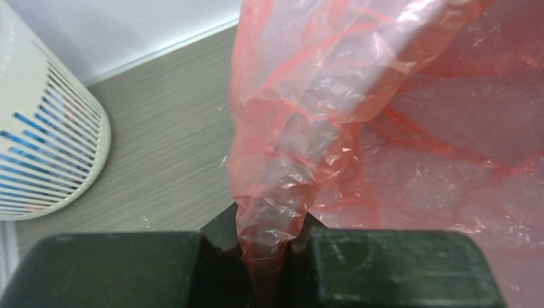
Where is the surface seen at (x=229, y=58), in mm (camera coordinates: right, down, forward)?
(-101, -236, 667)

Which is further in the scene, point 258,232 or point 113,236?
point 258,232

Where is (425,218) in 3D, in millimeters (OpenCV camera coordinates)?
(133, 54, 238)

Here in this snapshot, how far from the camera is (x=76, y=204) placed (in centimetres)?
55.3

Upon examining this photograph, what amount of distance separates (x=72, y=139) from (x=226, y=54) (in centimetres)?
37.8

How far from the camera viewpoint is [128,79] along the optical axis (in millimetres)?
666

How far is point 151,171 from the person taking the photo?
0.570 metres

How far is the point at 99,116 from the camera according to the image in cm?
56.2

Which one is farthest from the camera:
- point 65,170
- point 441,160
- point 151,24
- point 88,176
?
point 151,24

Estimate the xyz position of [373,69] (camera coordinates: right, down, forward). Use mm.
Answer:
(27, -23, 73)

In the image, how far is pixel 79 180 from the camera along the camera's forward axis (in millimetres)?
515

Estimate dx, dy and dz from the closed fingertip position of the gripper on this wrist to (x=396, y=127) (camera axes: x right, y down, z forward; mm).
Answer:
(122, -45, 115)

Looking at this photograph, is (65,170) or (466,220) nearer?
(466,220)

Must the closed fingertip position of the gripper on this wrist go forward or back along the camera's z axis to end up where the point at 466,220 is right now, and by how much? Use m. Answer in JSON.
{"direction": "forward", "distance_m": 0.079}

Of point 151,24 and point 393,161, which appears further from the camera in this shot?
point 151,24

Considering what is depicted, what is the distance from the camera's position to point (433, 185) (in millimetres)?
249

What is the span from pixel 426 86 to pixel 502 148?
82 mm

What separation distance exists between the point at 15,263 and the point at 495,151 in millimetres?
769

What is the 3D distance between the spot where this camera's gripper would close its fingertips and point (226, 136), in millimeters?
453

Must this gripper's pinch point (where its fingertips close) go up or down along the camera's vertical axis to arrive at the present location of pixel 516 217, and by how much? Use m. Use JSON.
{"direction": "down", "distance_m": 0.031}

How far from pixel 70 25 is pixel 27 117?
29.5 cm

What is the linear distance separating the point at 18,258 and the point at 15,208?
0.148m

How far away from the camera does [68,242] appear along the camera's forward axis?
3.4 centimetres

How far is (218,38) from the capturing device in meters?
0.694

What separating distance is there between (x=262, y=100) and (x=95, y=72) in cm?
75.1

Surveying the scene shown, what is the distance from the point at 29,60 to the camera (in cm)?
37.6

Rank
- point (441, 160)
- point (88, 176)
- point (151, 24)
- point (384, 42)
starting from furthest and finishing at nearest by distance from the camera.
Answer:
point (151, 24), point (88, 176), point (441, 160), point (384, 42)
